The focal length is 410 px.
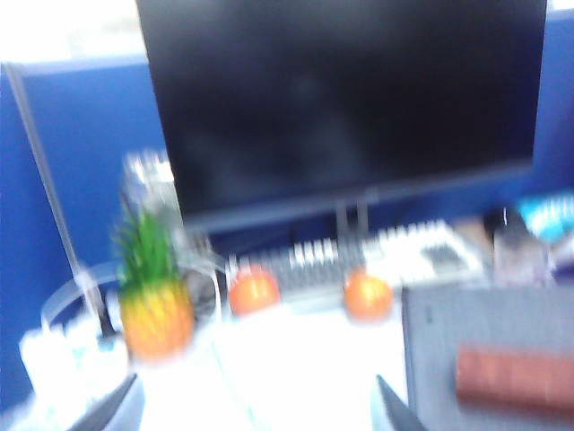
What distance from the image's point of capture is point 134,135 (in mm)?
712

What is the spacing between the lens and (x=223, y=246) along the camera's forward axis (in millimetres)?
799

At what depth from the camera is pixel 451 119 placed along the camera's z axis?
0.661 metres

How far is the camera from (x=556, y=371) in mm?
417

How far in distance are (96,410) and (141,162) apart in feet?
2.019

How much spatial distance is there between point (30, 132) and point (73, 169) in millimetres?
85

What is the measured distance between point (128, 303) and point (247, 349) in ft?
0.596

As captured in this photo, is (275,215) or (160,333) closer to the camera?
(160,333)

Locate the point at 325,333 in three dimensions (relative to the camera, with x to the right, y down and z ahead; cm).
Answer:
(4.6, 17.6, 61.4)

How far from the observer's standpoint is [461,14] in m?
0.607

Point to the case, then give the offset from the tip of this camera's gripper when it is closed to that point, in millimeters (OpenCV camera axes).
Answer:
(516, 378), offset (237, 129, 326)

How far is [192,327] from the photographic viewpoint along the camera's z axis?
0.613 meters

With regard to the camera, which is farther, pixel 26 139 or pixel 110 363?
pixel 26 139

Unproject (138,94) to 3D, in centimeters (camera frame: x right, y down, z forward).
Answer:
(-26.4, -20.6, 69.2)

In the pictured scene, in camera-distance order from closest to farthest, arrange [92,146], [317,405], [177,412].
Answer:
[317,405]
[177,412]
[92,146]

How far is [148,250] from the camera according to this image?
562 mm

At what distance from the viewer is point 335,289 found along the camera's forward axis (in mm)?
675

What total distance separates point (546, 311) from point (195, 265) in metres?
0.512
